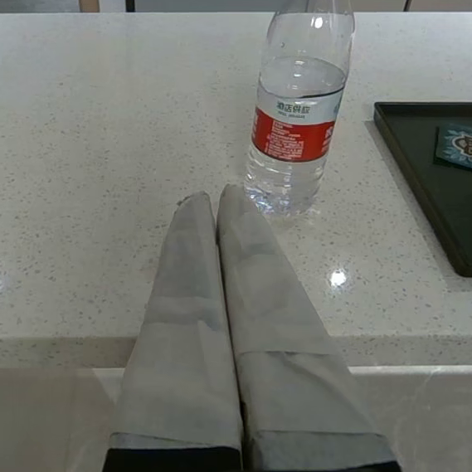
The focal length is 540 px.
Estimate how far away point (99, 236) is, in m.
0.45
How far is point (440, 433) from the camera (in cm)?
116.6
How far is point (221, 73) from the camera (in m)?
0.65
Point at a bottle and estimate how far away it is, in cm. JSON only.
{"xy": [313, 24], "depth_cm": 36.2}
